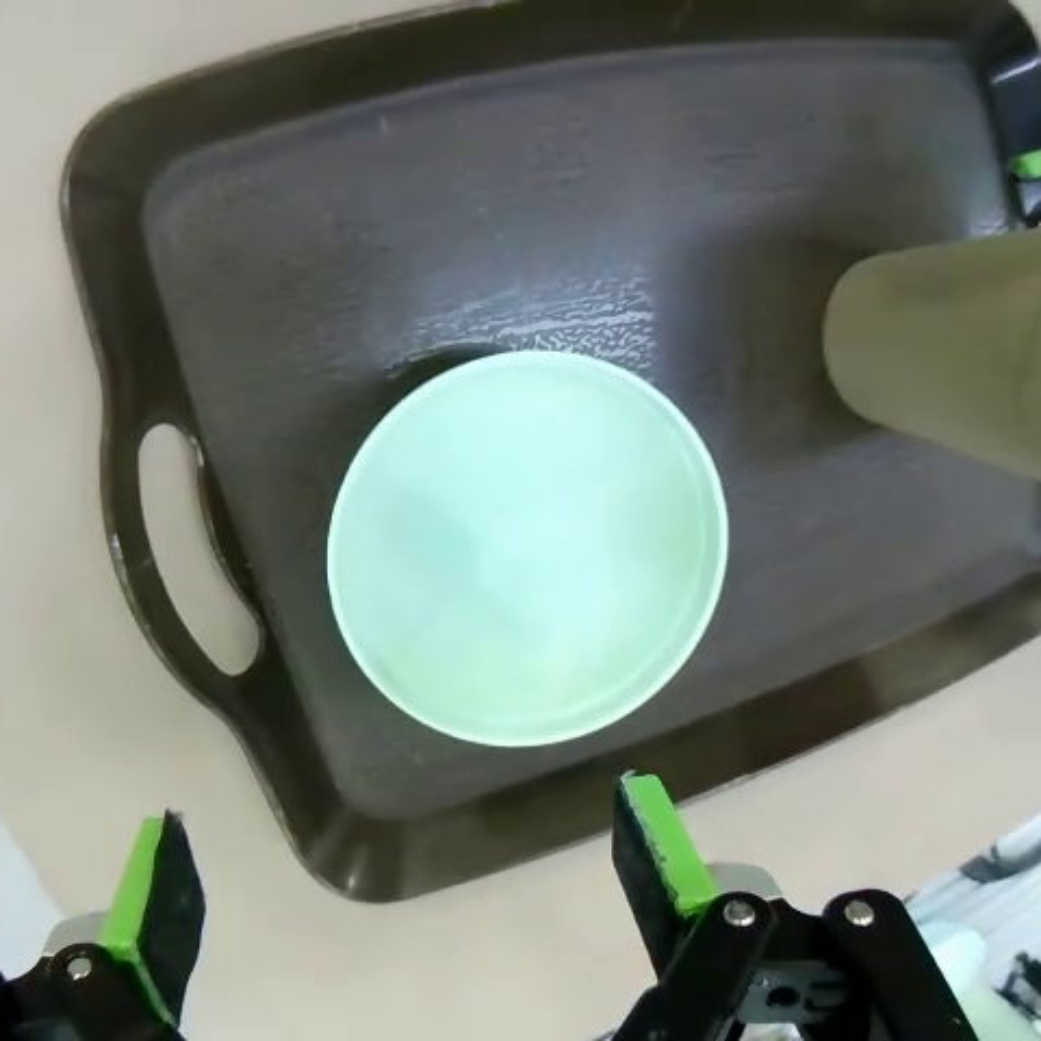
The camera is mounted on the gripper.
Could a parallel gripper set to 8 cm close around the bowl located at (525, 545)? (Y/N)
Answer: N
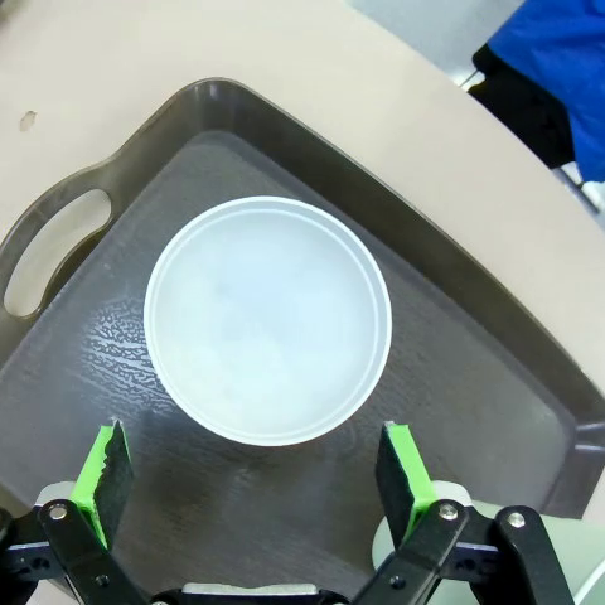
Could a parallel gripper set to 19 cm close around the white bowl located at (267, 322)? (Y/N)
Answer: Y
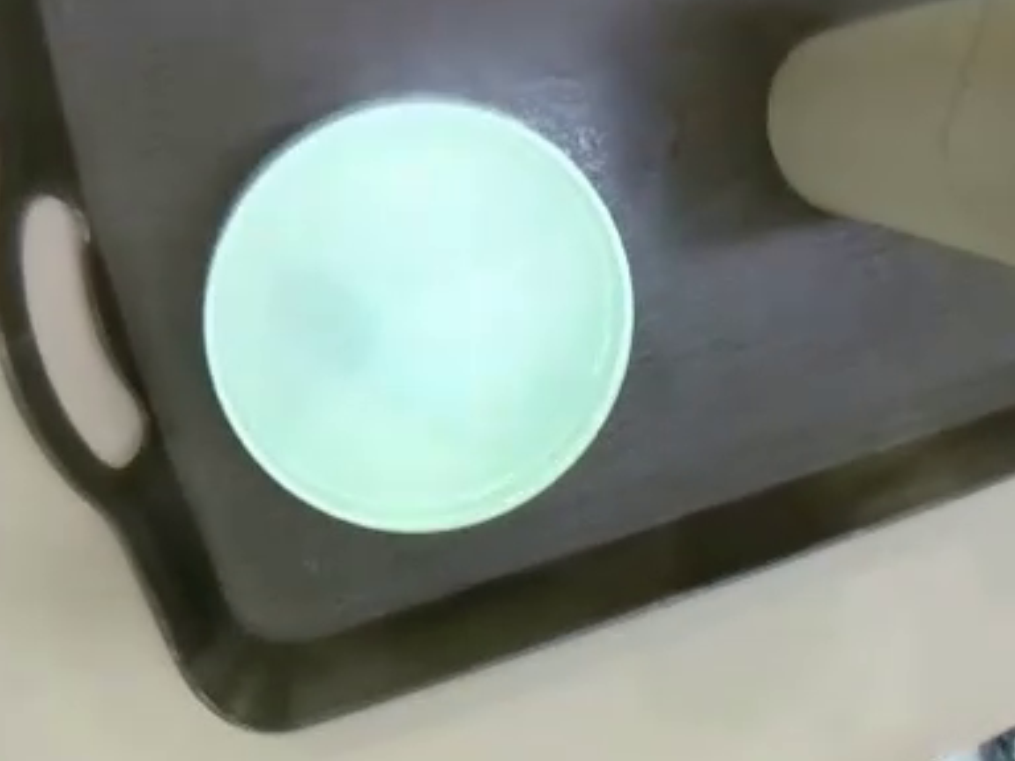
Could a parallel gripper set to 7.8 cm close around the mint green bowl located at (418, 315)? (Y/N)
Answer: N
